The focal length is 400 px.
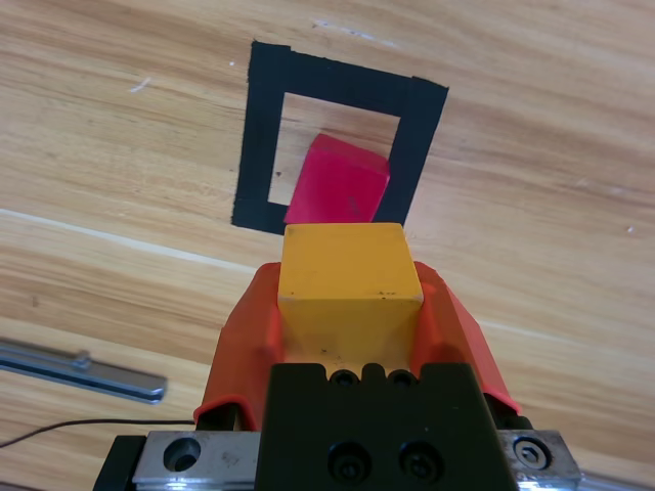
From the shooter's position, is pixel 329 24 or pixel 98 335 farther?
pixel 98 335

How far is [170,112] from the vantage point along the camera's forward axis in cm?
22.1

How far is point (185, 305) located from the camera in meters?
0.278

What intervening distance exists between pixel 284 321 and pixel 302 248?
0.085 ft

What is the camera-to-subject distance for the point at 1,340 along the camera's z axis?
1.014 feet

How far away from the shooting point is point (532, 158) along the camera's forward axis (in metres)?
0.214

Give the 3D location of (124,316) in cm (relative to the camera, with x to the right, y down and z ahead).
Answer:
(-14.6, 4.5, 28.8)

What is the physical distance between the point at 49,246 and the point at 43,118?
0.281ft

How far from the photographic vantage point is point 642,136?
0.670 feet

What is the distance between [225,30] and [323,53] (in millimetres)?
51

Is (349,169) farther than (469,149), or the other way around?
(469,149)

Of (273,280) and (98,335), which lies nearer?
(273,280)

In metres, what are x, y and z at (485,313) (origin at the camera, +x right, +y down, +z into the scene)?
(0.102, 0.038, 0.259)

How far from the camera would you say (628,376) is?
0.888 feet

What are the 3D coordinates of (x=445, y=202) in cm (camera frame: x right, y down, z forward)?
(6.8, -3.0, 22.9)

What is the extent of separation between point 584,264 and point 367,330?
0.595 feet

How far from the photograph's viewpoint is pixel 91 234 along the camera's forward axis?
0.260 meters

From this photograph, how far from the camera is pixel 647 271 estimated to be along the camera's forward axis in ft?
0.774

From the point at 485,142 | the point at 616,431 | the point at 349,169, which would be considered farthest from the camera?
the point at 616,431

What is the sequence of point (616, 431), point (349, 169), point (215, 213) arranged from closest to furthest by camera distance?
point (349, 169), point (215, 213), point (616, 431)

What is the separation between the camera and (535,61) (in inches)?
7.63

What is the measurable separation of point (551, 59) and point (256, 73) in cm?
14.7

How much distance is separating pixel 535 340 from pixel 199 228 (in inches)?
9.09
